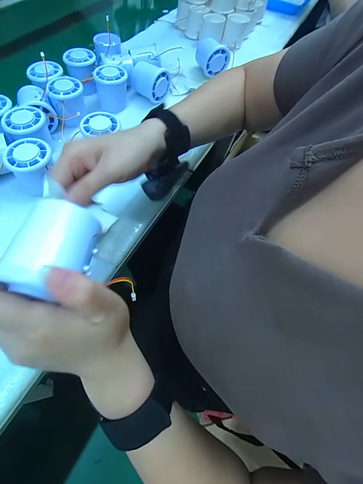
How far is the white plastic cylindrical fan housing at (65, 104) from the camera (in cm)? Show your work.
Edge pixels: (65, 75), (65, 127)
True size ≈ 8.5 cm
Size in the image = 127 − 75 = 52 px
Focal length ≈ 220 px
Depth = focal length × true size / size in the image = 220 × 8.5 / 52 = 36.0 cm
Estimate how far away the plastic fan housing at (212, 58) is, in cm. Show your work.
Edge pixels: (209, 37), (209, 78)
True size ≈ 8.5 cm
Size in the image = 78 − 37 = 41 px
Depth = focal length × true size / size in the image = 220 × 8.5 / 41 = 45.6 cm
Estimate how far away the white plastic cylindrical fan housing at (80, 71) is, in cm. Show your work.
Edge pixels: (84, 47), (84, 95)
True size ≈ 8.8 cm
Size in the image = 95 − 47 = 48 px
Depth = focal length × true size / size in the image = 220 × 8.8 / 48 = 40.3 cm
